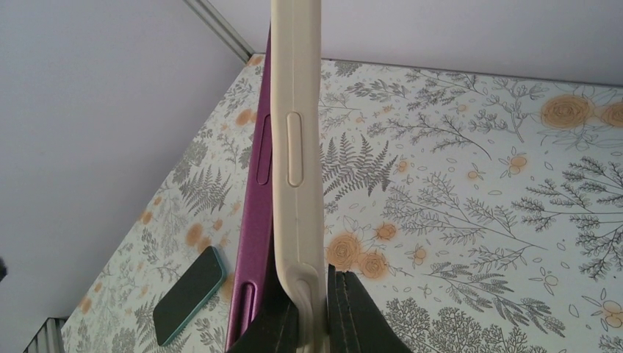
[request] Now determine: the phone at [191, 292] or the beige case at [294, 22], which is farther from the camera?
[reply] the phone
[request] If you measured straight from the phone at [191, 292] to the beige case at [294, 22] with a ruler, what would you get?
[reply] 46.8 cm
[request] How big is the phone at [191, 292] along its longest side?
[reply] 15.1 cm
